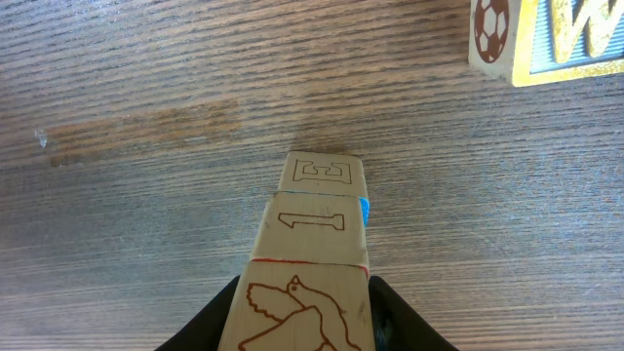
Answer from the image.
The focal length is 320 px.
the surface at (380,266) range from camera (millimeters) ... 158
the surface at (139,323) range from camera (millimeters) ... 195
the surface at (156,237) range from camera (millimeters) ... 158
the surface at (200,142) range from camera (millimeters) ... 130
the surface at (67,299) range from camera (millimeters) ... 189
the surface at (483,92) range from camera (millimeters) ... 113
